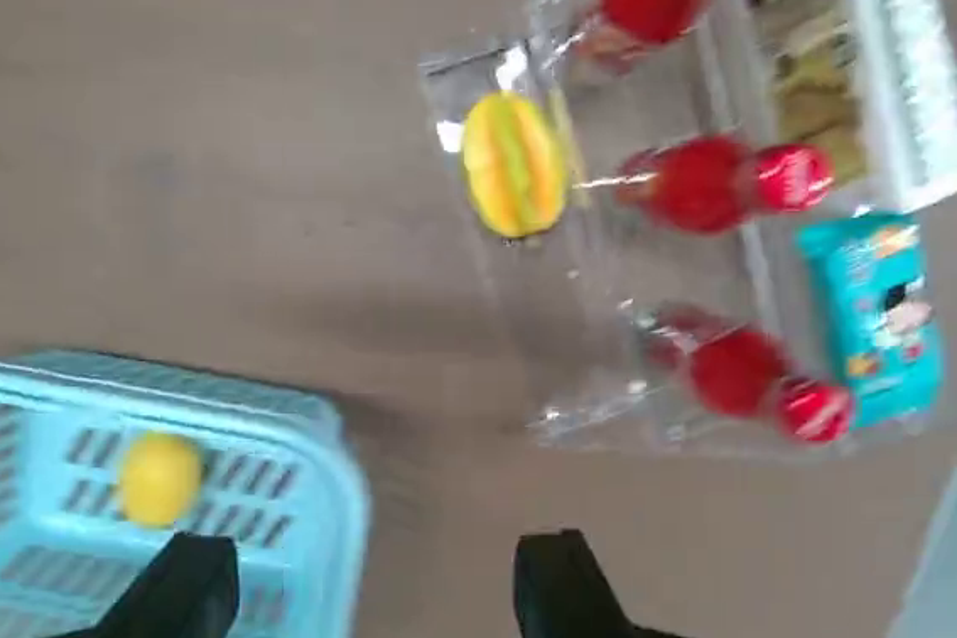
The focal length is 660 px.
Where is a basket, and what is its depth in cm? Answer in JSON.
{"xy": [5, 542], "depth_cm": 52.9}
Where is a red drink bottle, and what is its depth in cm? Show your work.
Position in the image: (704, 184)
Edges: (713, 136), (734, 225)
Span in the image = √((734 − 713)² + (225 − 136)²) = 91 px
Actual span ≈ 4.4 cm
Depth = focal length × actual span ÷ span in the image = 660 × 4.4 ÷ 91 = 31.9 cm
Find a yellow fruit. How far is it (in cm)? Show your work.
Position in the image: (164, 468)
Edges: (120, 473), (198, 486)
Span in the image = √((198 − 120)² + (486 − 473)²) = 79 px
Actual span ≈ 6.0 cm
Depth = focal length × actual span ÷ span in the image = 660 × 6.0 ÷ 79 = 50.1 cm
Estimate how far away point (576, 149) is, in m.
0.510
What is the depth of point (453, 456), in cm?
55.8
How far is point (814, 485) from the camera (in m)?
0.562
